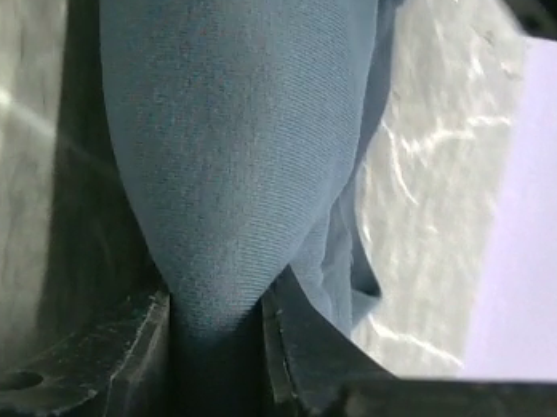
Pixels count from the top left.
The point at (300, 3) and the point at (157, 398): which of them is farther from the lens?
point at (300, 3)
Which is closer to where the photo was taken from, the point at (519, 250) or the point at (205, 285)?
point at (205, 285)
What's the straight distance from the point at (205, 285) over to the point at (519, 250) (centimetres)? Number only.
58.4
